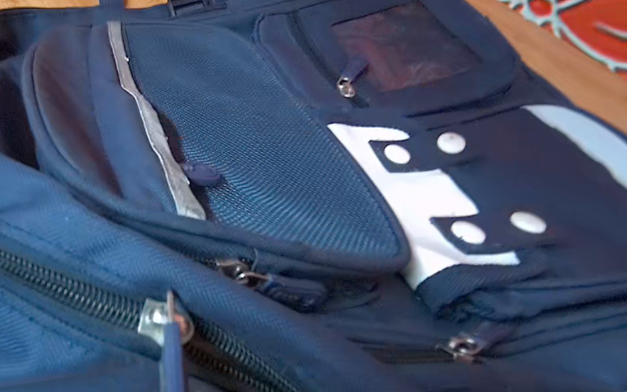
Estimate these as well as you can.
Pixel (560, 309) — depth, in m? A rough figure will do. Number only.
0.23
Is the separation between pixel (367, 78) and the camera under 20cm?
no
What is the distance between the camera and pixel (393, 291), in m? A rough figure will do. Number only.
0.20
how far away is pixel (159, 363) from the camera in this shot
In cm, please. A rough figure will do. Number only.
11
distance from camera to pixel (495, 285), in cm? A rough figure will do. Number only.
22
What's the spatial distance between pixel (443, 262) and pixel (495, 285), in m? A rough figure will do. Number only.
0.02
